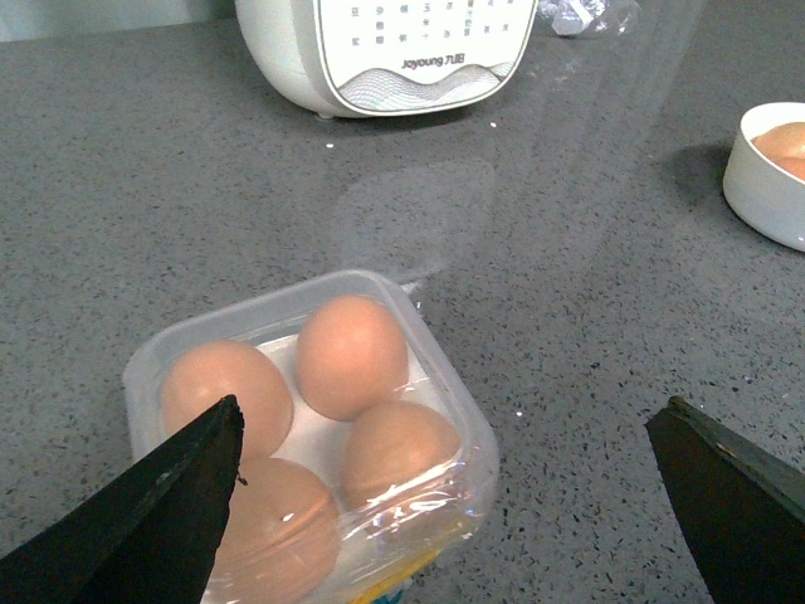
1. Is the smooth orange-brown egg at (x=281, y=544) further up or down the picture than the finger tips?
down
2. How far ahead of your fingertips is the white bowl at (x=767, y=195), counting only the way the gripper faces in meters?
0.208
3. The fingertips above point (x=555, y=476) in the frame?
yes
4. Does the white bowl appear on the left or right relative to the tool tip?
right
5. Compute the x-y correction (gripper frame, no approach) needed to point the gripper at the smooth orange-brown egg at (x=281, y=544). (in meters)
left by 0.039, then down by 0.044
